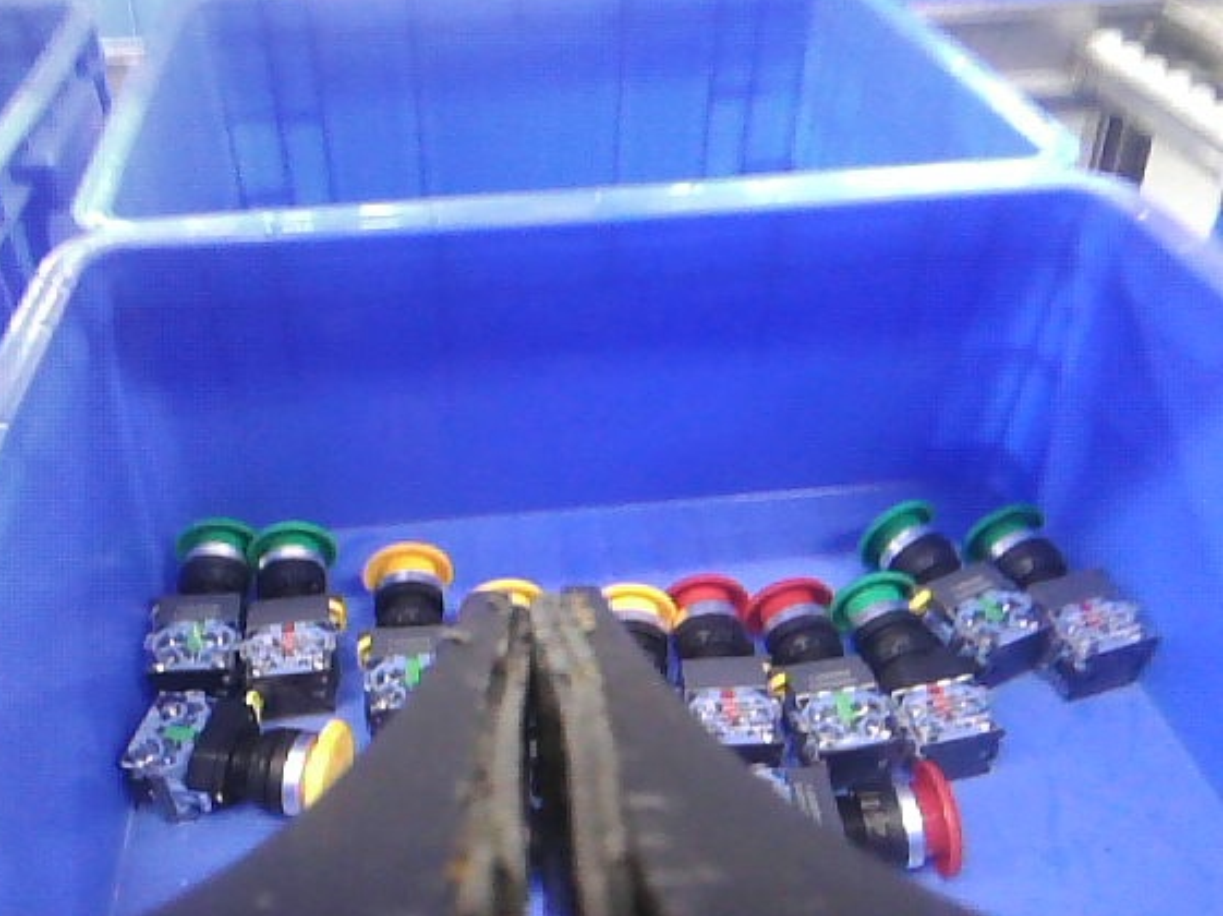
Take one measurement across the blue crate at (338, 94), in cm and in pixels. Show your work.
True size ~ 41.2 cm
Opposite edges: (117, 113), (979, 67)
Size in the image = sqrt((979 - 117)**2 + (113 - 67)**2) = 863 px
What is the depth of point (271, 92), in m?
0.657
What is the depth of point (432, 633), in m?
0.416
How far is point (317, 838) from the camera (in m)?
0.068
